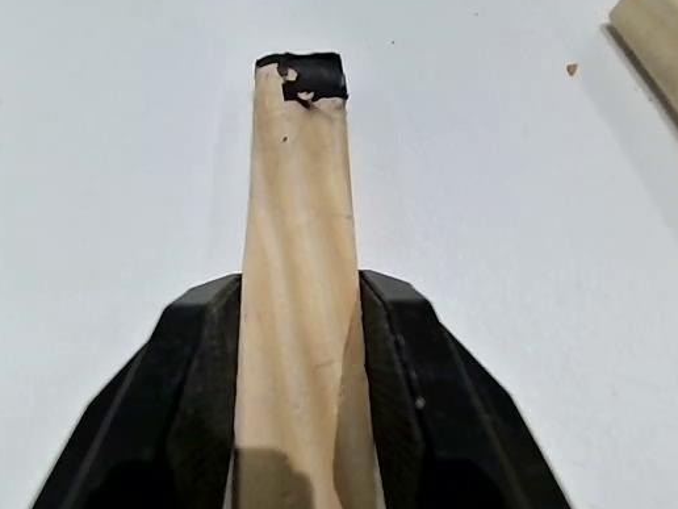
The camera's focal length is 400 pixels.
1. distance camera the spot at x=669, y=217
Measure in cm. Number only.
12.0
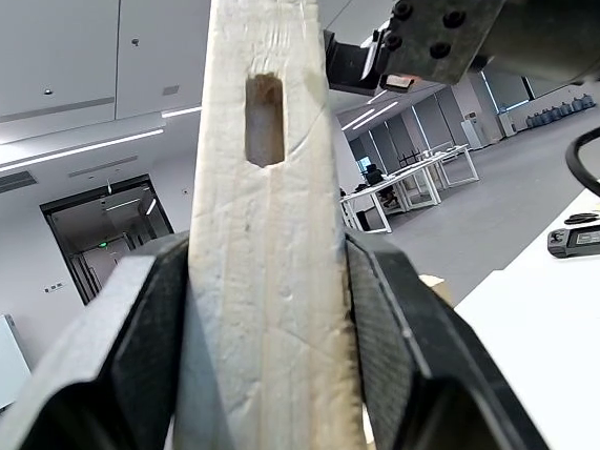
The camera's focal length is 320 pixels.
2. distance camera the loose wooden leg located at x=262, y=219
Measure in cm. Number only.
8.1
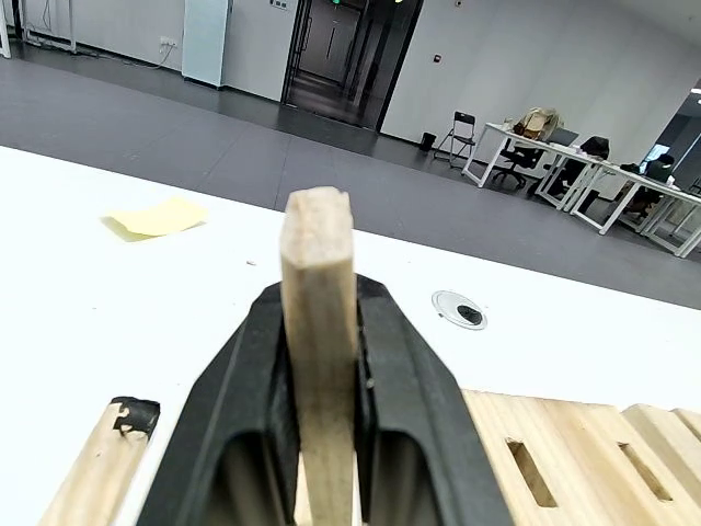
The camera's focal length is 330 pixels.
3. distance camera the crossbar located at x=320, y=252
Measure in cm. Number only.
5.8
